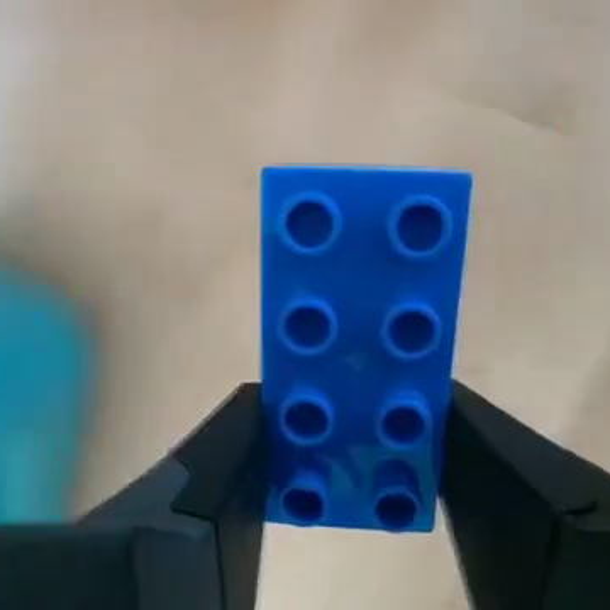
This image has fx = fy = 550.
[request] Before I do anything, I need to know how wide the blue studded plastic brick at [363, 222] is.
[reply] 3.0 cm
